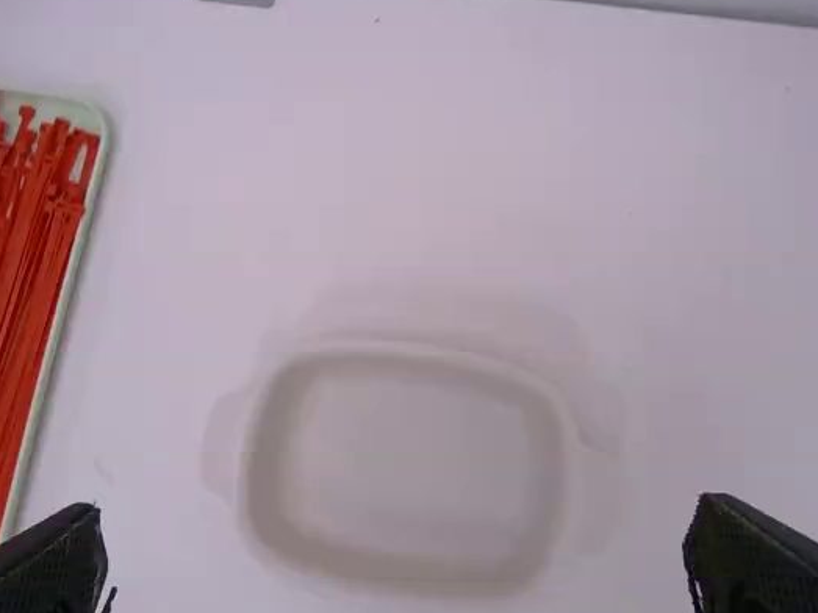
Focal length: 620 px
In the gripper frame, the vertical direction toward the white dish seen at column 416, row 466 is down.
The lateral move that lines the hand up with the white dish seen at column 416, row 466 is 0.4in right.
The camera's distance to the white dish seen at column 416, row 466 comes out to 15.2in.
